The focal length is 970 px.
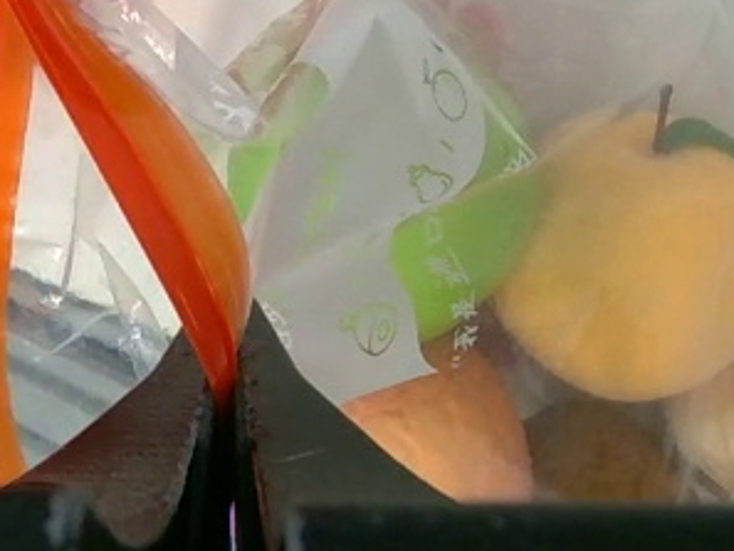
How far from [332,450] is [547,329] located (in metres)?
0.204

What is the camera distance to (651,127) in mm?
312

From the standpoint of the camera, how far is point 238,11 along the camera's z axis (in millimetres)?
382

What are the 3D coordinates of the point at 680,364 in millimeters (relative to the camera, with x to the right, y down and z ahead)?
(86, 25, 285)

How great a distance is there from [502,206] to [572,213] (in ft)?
0.065

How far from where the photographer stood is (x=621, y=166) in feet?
0.961

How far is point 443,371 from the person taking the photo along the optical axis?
287 millimetres

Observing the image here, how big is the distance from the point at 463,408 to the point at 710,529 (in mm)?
251

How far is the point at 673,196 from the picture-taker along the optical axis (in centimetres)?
28.6

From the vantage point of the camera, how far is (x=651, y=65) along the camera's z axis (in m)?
0.329

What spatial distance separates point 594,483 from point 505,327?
0.189ft

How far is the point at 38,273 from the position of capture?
1.319 ft

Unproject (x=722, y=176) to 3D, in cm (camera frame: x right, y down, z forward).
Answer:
(9.9, -2.8, 28.8)

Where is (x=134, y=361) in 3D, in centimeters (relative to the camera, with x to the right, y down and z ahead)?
(-9.8, 3.6, 39.9)

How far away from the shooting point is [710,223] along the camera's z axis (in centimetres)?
28.3

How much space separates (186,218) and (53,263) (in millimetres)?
298

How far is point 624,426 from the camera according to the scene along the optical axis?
308 mm
